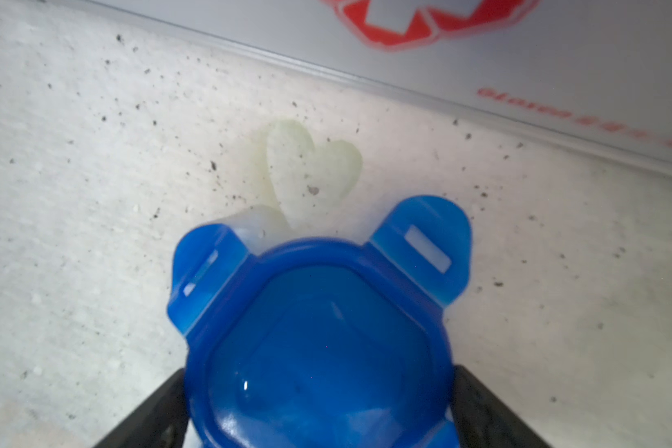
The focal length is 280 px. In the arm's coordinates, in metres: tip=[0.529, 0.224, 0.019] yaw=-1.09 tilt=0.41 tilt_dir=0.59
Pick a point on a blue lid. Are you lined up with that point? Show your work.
Blue lid: pixel (319, 371)
Going straight down, the gripper lands at: (320, 378)
Gap right in the picture ≈ 0.000 m
Gap up in the picture ≈ 0.008 m
Picture right, in the arm's axes = (cos(yaw), sin(yaw)) = (cos(-1.09), sin(-1.09)) = (0.462, -0.887)
Picture up, in the arm's axes = (-sin(yaw), cos(yaw)) = (0.887, 0.462)
Move = gap right · picture right + gap up · picture up = 0.000 · (0.462, -0.887) + 0.008 · (0.887, 0.462) = (0.007, 0.004) m
Target = tip + move = (0.529, 0.224) + (0.007, 0.004) = (0.536, 0.228) m
Length of the move = √(0.007² + 0.004²) = 0.008 m
Lined up (within 0.02 m)? 0.008 < 0.02, so yes
